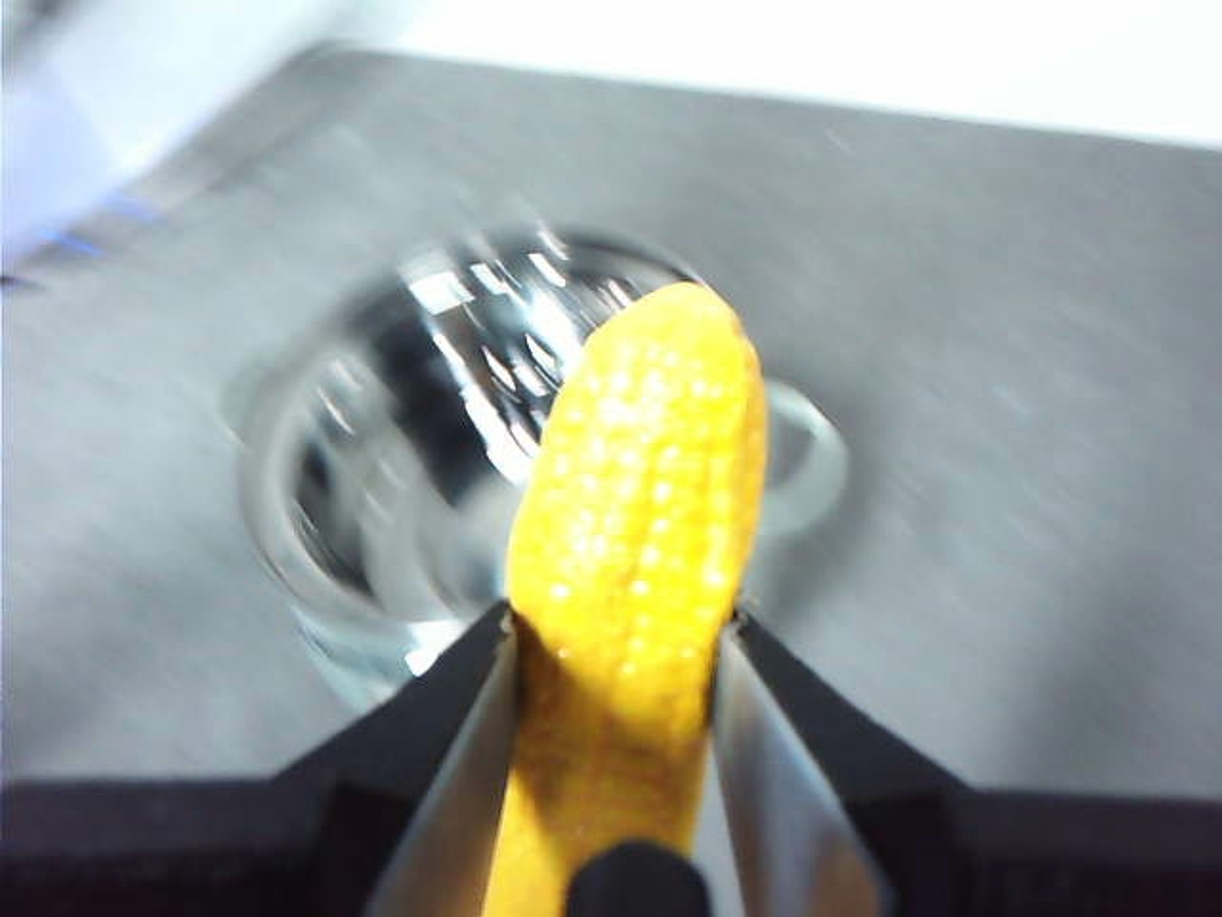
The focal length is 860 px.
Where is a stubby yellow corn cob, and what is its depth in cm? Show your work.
Location: (634, 530)
Edges: (509, 583), (718, 626)
Apparent span = sqrt((718 - 509)^2 + (626 - 583)^2) = 213 px
Real span ≈ 3.0 cm
Distance from the camera = focal length * real span / apparent span = 860 * 3.0 / 213 = 12.1 cm
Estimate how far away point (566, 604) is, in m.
0.12
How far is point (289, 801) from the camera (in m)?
0.06
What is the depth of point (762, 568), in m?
0.40
